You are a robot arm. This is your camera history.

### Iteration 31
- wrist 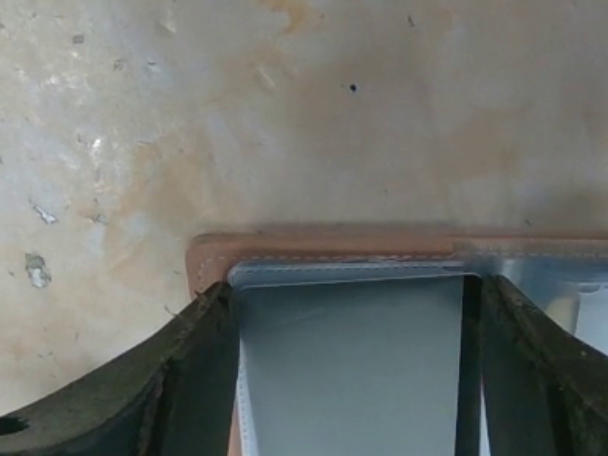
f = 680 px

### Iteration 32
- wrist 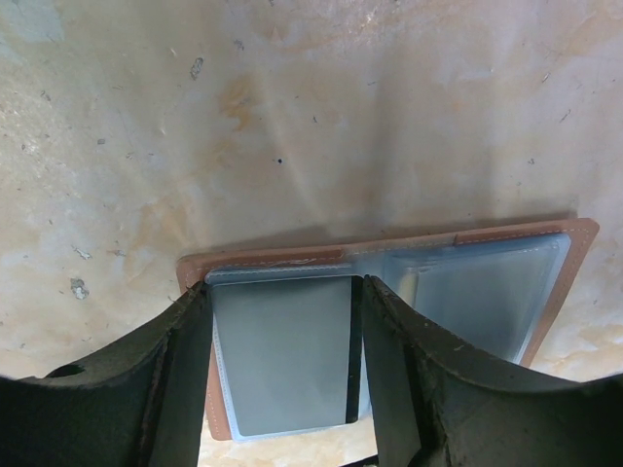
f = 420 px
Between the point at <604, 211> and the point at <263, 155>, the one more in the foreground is the point at <263, 155>.
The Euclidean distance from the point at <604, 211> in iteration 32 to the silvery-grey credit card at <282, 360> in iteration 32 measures 6 inches.
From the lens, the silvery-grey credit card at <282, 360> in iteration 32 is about 6 inches away.
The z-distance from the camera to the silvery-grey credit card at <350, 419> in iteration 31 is 6 inches.
